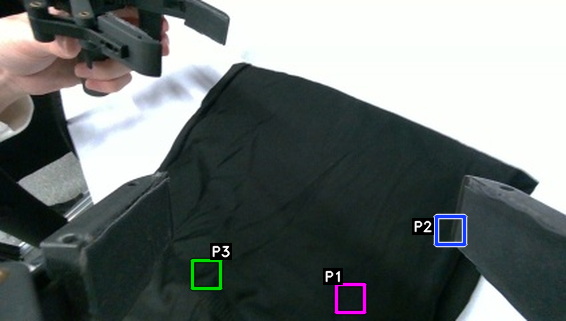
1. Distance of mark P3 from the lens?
approximately 18.5 centimetres
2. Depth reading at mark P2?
approximately 14.9 centimetres
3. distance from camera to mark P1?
approximately 15.0 centimetres
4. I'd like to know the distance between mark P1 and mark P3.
approximately 9.1 centimetres
